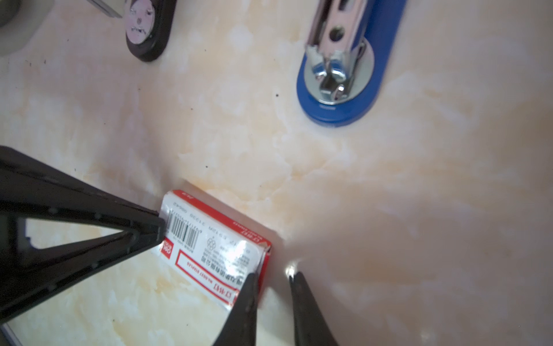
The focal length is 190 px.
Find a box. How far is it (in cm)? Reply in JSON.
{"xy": [210, 248], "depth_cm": 10.4}
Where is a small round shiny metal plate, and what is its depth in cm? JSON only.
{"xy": [140, 13], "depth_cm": 13.2}
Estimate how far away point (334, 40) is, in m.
0.07
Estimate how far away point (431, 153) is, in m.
0.08
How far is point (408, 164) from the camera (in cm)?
8.1
